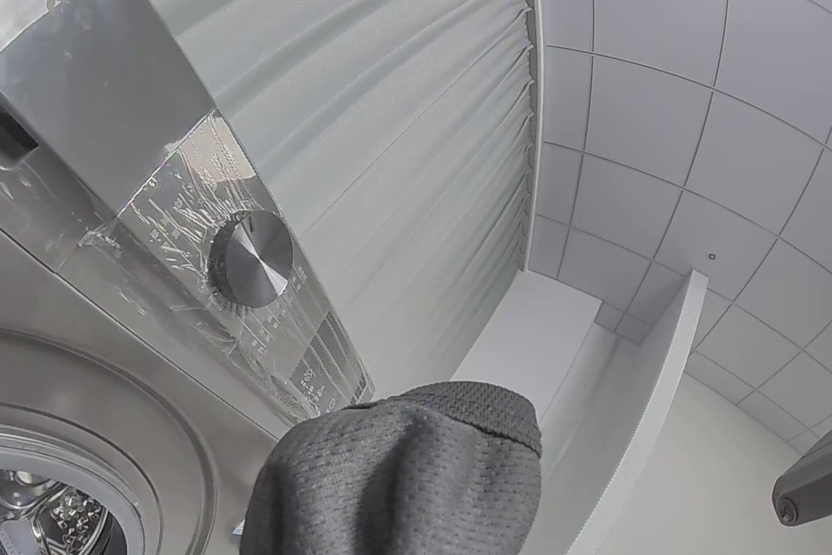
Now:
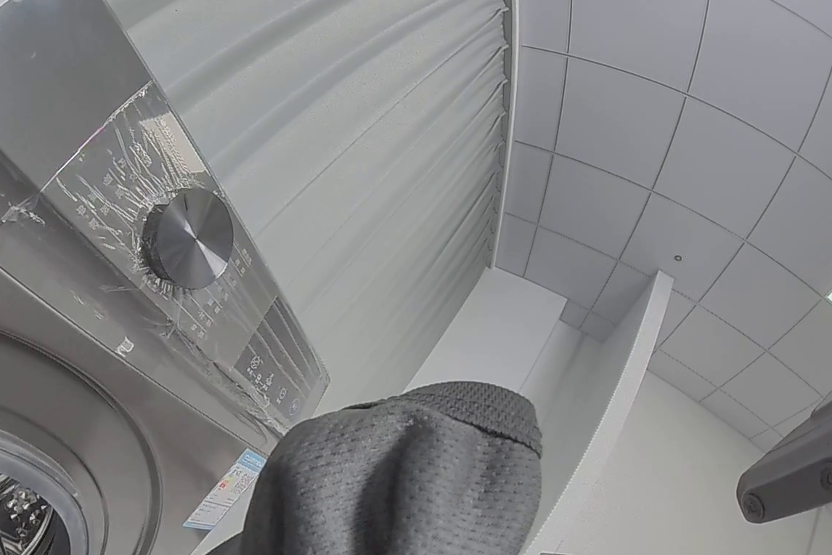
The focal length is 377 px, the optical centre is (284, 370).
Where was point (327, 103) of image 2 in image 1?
[359, 112]
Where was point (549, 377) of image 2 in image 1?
[584, 382]
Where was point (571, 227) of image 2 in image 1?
[604, 228]
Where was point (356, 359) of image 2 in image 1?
[391, 366]
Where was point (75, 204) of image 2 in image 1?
[148, 229]
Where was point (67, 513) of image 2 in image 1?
[126, 521]
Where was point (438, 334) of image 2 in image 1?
[471, 339]
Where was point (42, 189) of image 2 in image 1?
[118, 214]
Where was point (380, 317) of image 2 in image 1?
[414, 322]
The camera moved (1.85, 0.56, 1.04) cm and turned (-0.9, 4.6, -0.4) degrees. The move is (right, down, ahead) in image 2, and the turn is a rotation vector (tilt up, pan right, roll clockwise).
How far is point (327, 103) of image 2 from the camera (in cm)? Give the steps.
Same point in image 1: (359, 112)
Lens distortion: too large to triangulate
Depth ≈ 85.9 cm
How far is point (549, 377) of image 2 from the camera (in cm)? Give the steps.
Same point in image 1: (584, 382)
Lens distortion: too large to triangulate
Depth ≈ 249.4 cm
